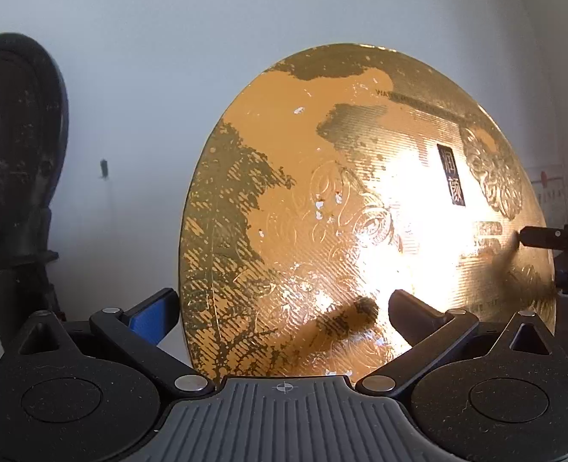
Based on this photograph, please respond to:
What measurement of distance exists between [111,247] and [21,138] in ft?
0.770

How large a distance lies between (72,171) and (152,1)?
33.6 cm

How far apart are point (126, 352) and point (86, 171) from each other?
48.1 centimetres

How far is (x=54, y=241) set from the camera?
43.1 centimetres

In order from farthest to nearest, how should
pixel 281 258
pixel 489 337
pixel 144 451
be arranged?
pixel 281 258 → pixel 489 337 → pixel 144 451

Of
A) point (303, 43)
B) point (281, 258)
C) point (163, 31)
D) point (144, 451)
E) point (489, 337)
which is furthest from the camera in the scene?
point (303, 43)

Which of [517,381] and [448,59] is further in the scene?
[448,59]

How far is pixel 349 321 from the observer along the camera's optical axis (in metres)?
0.135

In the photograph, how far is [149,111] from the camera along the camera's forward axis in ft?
1.520

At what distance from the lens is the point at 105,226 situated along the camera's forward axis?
46.1cm

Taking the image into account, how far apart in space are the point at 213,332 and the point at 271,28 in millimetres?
568

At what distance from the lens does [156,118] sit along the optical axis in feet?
1.537

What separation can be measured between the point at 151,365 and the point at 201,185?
77mm

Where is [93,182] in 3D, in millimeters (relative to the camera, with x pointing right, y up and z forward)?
(-310, 75, 447)

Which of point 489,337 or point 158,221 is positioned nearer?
point 489,337

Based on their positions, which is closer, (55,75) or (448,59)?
(55,75)

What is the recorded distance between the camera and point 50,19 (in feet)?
1.217

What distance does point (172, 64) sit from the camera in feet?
1.521

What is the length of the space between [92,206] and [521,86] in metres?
1.195

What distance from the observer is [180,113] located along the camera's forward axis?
47.9cm

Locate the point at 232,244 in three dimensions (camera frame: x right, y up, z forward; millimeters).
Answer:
(-20, -6, 125)

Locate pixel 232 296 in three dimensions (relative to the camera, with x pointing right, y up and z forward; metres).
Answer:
(-0.020, -0.025, 0.121)

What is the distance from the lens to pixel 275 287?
0.127 m
